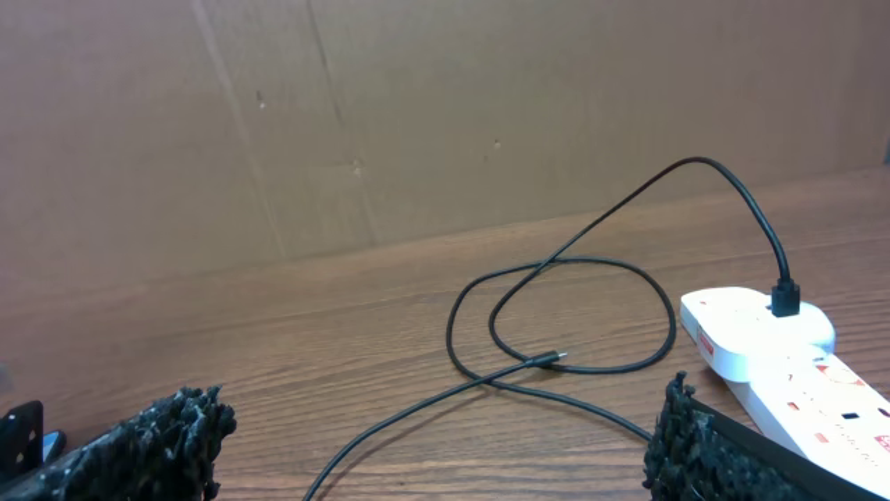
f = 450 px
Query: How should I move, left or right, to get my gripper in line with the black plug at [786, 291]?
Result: The answer is right.
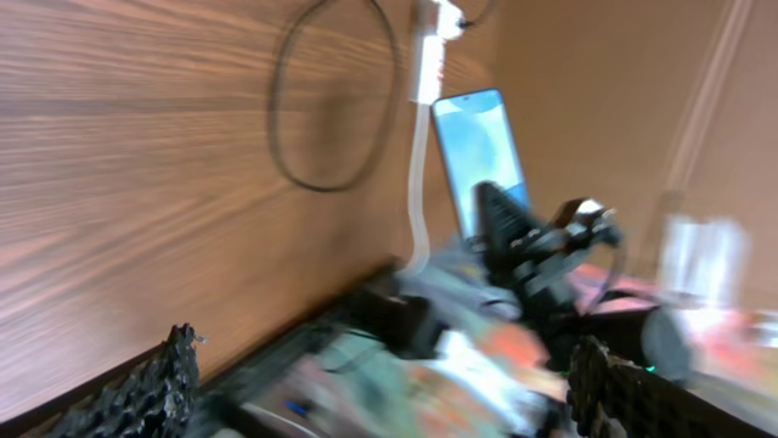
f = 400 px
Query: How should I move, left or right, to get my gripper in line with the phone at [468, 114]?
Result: The answer is right.
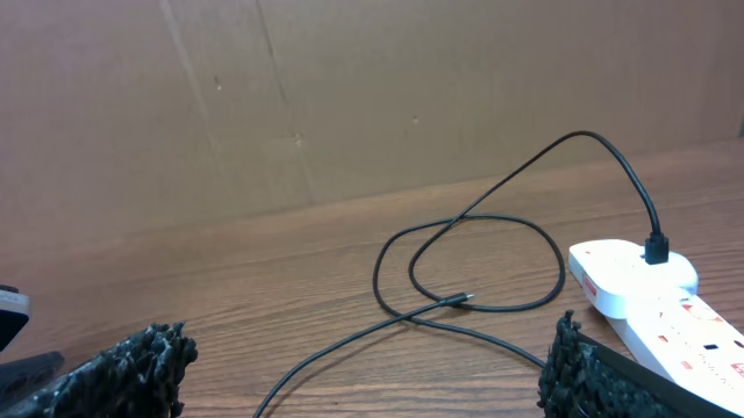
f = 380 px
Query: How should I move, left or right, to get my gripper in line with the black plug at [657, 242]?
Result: The answer is right.
